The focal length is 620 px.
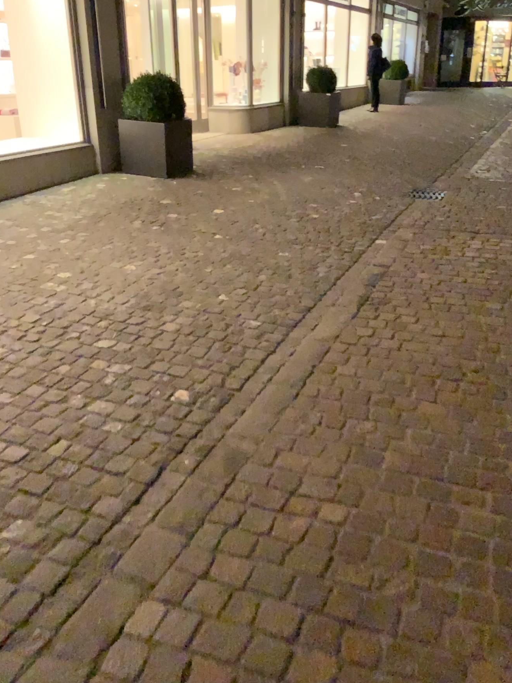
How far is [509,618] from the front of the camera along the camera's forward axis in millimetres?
1581

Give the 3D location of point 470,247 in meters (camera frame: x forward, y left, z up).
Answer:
(4.54, -1.57, 0.69)

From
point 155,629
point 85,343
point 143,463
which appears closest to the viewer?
point 155,629

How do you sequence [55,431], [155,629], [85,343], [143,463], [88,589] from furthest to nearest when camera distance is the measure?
1. [85,343]
2. [55,431]
3. [143,463]
4. [88,589]
5. [155,629]

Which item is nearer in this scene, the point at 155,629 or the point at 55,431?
the point at 155,629

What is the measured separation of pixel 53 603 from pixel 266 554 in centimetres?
59

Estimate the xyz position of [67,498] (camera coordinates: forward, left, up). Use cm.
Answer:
(205, 61, -51)

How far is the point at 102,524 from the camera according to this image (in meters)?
1.94

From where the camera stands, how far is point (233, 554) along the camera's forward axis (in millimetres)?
1816

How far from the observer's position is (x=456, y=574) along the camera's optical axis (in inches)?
67.2

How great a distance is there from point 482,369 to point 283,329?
1.01 metres

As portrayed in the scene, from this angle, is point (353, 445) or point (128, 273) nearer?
point (353, 445)

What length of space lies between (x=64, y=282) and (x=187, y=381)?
4.89 feet

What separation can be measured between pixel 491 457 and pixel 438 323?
3.99ft

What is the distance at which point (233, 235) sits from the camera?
4.82 m

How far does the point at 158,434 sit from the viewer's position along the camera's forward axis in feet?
7.85

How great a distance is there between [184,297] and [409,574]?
231 centimetres

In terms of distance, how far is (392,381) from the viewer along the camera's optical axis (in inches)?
107

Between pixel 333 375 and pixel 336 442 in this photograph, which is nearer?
pixel 336 442

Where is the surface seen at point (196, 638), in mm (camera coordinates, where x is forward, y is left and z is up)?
(1545, 145, -723)

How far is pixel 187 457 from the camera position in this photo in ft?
7.41

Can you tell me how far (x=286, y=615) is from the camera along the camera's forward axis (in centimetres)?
160

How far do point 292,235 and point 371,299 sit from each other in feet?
4.66
